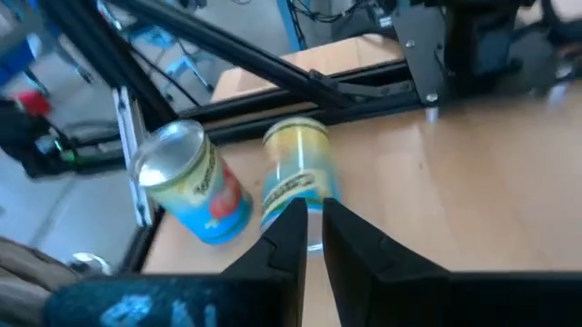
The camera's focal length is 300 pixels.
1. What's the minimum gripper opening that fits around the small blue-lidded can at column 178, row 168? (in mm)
61 millimetres
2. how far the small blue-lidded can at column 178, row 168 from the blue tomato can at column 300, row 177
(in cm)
9.1 centimetres
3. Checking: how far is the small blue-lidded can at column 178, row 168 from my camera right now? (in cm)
22.0 centimetres
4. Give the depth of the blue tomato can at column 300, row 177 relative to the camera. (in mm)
213 millimetres
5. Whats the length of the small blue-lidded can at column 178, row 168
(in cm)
11.6 centimetres
